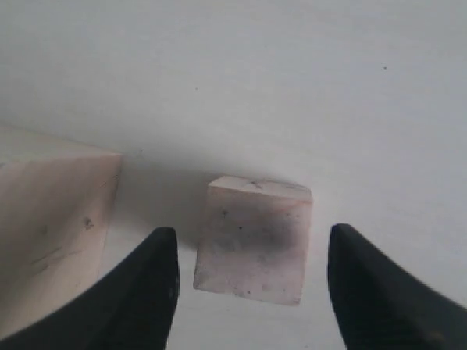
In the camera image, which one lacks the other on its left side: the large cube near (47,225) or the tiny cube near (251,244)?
the large cube
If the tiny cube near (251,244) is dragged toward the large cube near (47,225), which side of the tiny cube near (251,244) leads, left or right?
left
